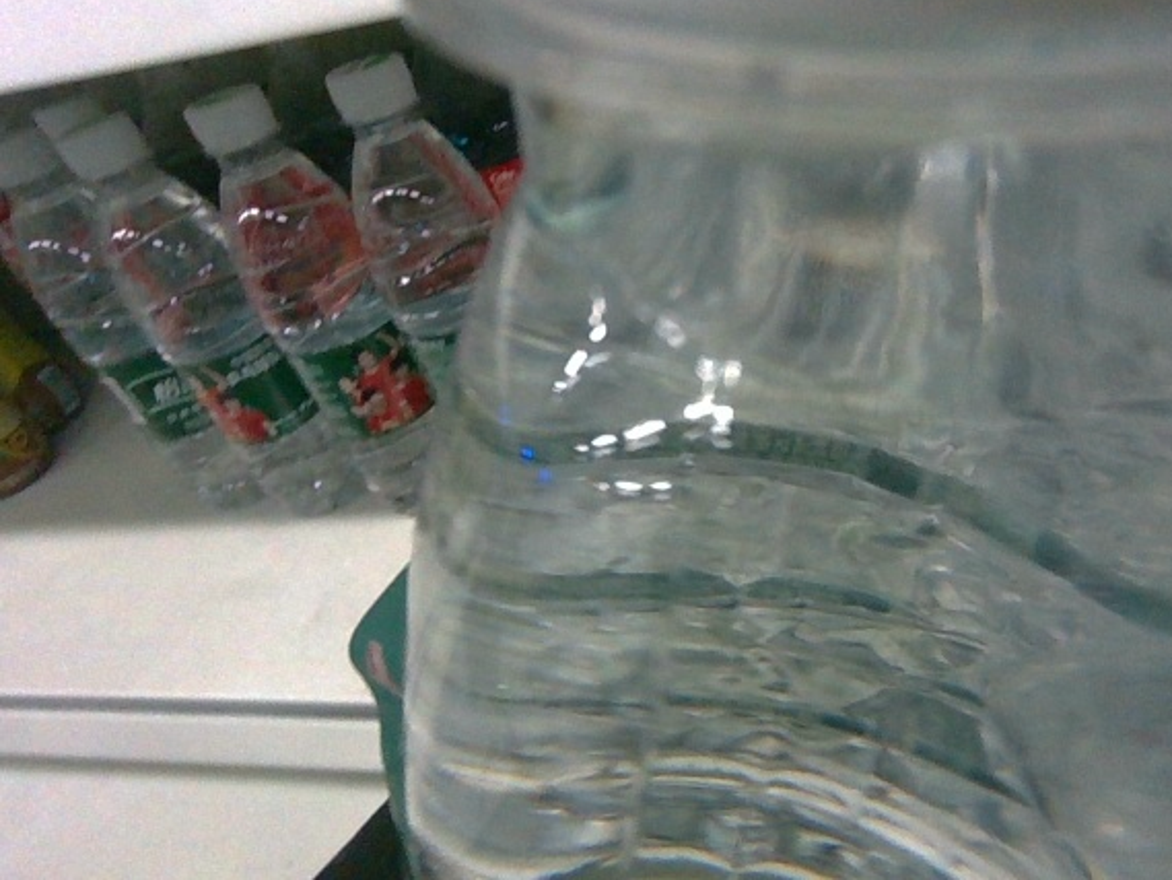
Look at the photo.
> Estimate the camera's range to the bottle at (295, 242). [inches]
approximately 14.0 inches
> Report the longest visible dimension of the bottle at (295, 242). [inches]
approximately 8.5 inches
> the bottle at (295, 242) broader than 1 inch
yes
